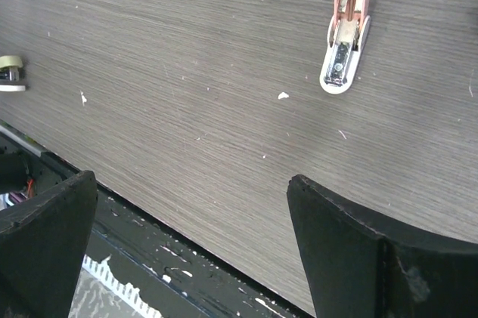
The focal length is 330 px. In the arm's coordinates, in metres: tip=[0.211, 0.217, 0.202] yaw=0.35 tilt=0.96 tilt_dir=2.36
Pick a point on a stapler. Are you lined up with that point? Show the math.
Stapler: pixel (349, 23)
Spot straight below the gripper: (297, 152)
Error right in the picture ~ 0.049 m
Error up in the picture ~ 0.107 m
Picture right, in the arm's axes = (cos(yaw), sin(yaw)) = (cos(0.35), sin(0.35)) = (0.939, 0.343)
Picture up, in the arm's axes = (-sin(yaw), cos(yaw)) = (-0.343, 0.939)
Move = error right * picture right + error up * picture up = 0.049 * (0.939, 0.343) + 0.107 * (-0.343, 0.939) = (0.009, 0.117) m
Target = tip + move = (0.211, 0.217) + (0.009, 0.117) = (0.220, 0.334) m
Distance to move = sqrt(0.009**2 + 0.117**2) = 0.117 m
Lined up (within 0.02 m)? 0.117 >= 0.02, so no
